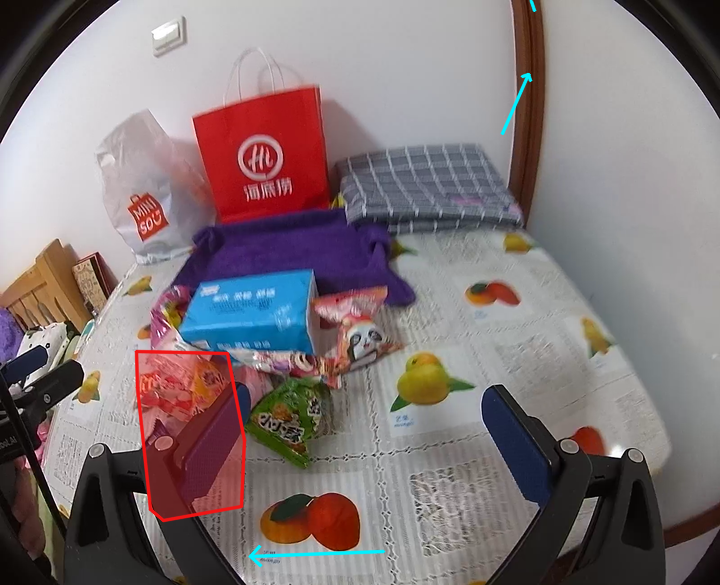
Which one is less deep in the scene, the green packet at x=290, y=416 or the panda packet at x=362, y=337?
green packet
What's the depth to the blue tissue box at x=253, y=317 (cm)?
26.6
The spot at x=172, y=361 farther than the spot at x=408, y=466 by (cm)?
4.2
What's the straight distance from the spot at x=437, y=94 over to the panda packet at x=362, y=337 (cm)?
55.7
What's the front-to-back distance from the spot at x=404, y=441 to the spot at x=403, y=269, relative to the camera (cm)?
18.0
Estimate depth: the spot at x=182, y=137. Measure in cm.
44.3
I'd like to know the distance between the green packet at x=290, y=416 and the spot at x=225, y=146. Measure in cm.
45.9
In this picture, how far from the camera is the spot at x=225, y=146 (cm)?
38.8
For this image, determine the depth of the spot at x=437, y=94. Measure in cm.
46.3
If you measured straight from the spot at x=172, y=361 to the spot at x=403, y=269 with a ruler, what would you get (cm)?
33.0
